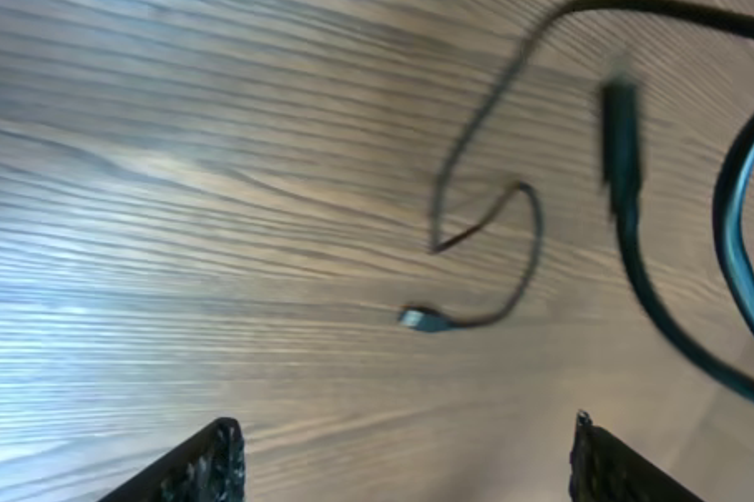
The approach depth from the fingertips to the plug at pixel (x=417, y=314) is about 257 millimeters.
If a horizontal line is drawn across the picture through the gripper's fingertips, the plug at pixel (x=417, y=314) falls above it.
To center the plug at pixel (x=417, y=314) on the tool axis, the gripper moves 2 millimeters right and 133 millimeters down.
